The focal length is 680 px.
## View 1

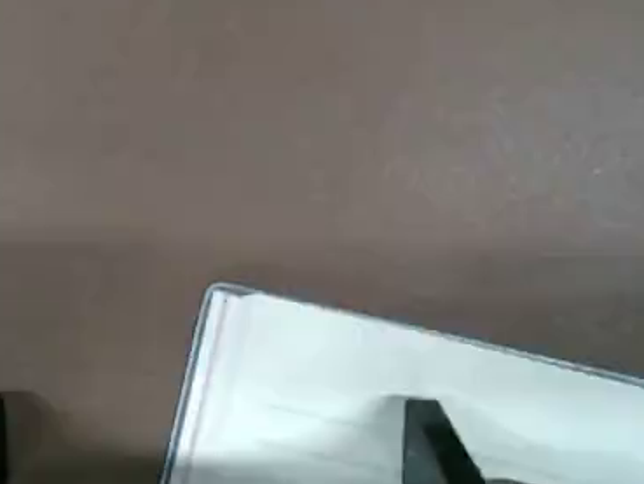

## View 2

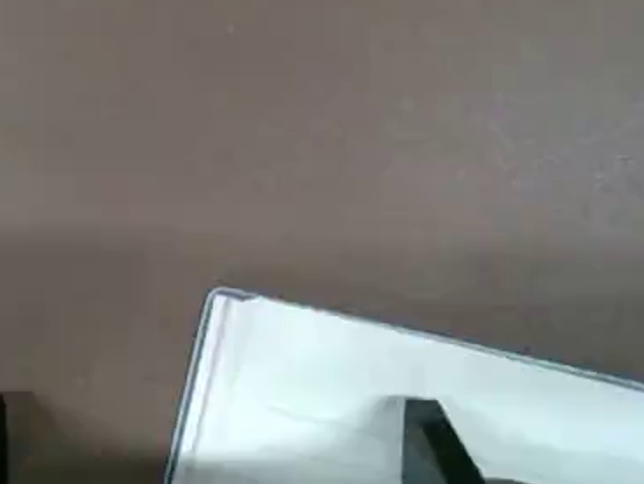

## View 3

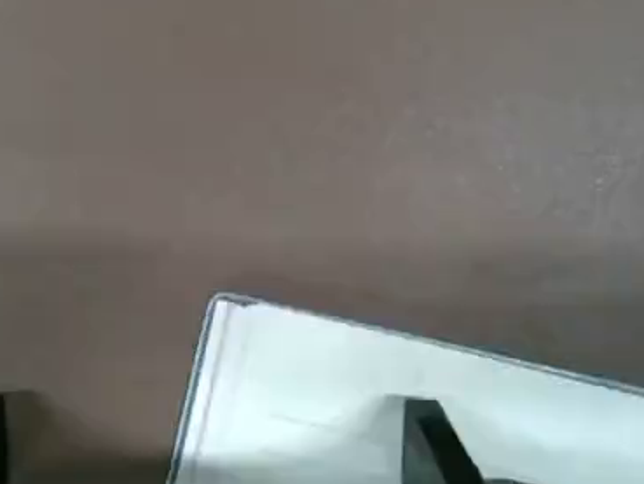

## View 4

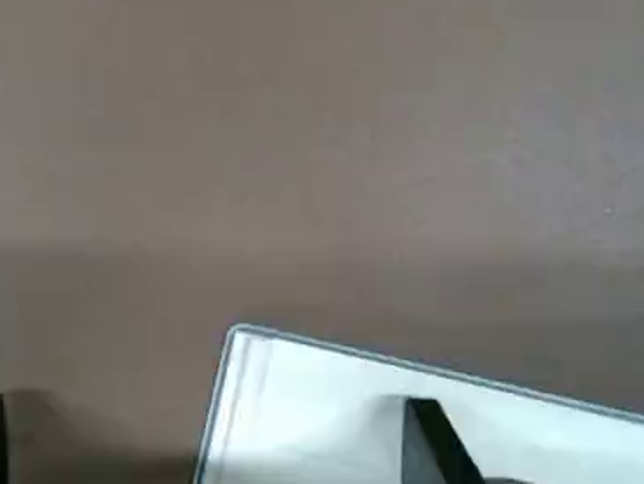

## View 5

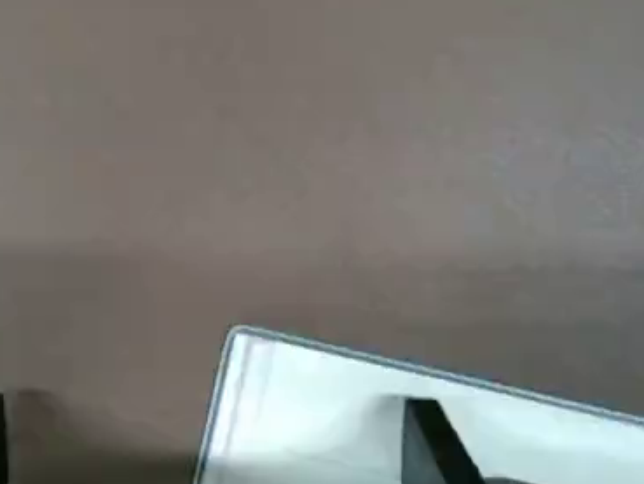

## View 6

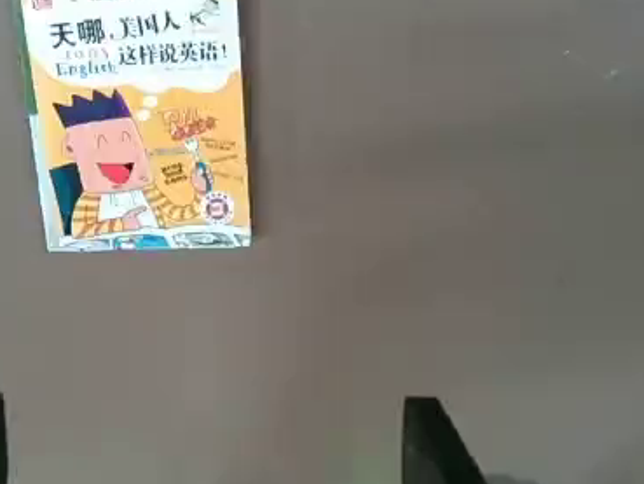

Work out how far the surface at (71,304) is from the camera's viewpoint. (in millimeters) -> 642
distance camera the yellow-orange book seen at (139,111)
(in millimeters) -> 556
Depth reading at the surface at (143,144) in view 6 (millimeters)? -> 568
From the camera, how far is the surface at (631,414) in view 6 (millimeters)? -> 727
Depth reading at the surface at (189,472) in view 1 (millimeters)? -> 145
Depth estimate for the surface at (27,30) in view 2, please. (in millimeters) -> 143
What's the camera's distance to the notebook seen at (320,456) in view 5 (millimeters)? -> 149
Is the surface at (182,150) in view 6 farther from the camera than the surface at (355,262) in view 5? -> yes
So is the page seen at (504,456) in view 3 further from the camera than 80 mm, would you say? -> yes
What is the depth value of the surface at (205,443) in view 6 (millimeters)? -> 711
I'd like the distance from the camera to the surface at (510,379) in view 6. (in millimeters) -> 704
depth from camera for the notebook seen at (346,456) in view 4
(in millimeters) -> 149
